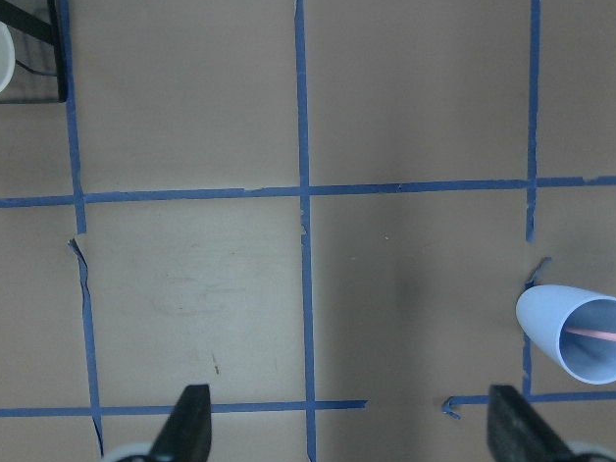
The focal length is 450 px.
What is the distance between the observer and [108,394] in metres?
0.506

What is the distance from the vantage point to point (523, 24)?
1.520ft

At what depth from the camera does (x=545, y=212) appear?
1.581ft

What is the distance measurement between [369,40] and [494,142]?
168mm

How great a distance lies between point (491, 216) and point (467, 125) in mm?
100

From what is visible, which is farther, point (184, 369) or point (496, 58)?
point (184, 369)

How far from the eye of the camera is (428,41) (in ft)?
1.528

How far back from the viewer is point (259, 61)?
18.48 inches

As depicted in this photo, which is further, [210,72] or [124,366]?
[124,366]

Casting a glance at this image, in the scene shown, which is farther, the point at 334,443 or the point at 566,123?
the point at 334,443

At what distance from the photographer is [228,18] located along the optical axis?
46.5 centimetres

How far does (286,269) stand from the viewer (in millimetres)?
490

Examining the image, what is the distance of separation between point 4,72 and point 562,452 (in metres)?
0.484

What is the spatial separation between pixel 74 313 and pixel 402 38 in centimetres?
45.5

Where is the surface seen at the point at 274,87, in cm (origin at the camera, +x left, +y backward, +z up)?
(3.5, -47.2, 14.8)

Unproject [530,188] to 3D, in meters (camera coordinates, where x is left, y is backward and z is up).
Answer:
(-0.235, -0.480, 0.045)

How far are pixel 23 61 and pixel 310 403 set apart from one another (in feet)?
1.541

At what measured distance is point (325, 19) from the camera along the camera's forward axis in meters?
0.465

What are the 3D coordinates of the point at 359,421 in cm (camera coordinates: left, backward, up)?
(-5.7, -50.6, -21.2)

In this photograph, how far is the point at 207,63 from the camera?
470 millimetres

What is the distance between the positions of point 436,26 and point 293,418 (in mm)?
444
